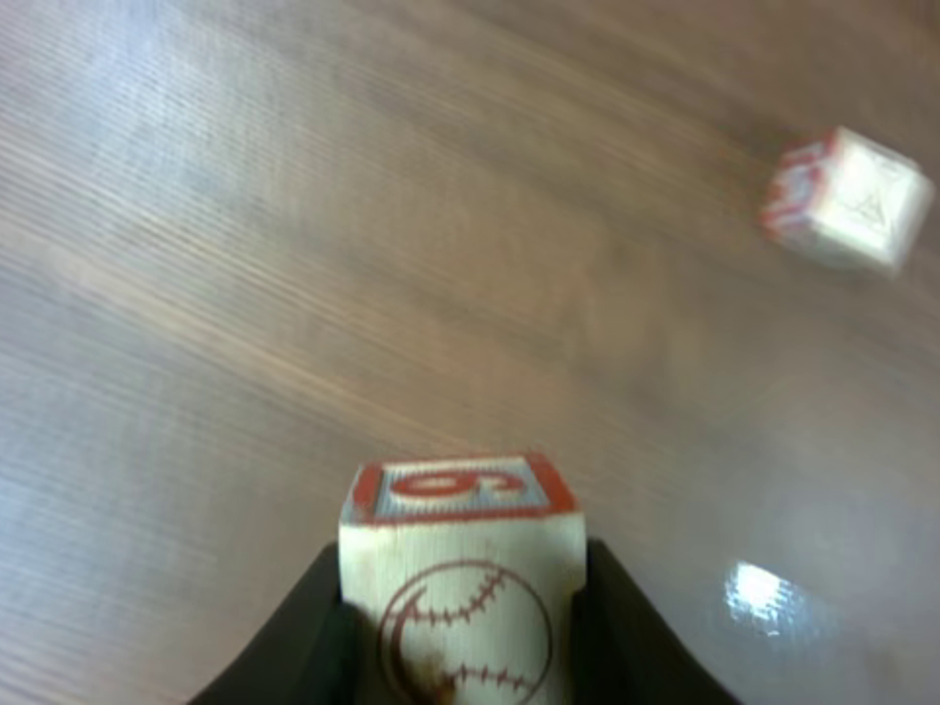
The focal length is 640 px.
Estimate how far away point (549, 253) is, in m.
0.214
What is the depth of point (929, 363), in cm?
23.2
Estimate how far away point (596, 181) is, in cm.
21.3
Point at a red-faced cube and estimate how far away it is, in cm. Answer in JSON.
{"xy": [461, 529], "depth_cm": 7.6}
